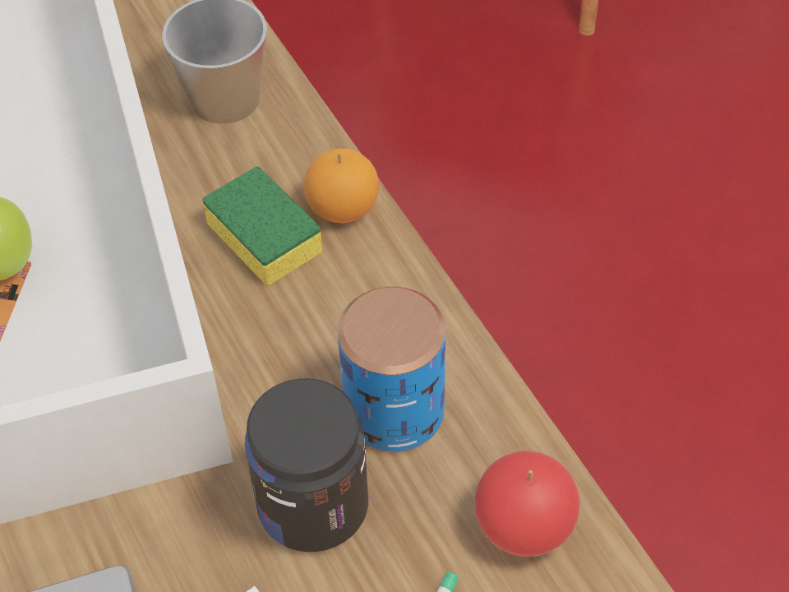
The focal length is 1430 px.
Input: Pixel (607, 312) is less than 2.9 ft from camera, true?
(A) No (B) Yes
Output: A
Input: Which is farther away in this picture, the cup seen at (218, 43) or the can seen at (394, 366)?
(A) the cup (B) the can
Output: A
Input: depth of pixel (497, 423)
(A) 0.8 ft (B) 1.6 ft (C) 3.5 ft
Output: C
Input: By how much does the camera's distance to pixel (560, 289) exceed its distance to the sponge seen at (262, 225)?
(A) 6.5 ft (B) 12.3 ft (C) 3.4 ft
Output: C
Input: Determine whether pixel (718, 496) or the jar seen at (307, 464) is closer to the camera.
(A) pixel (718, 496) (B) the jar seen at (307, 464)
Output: B
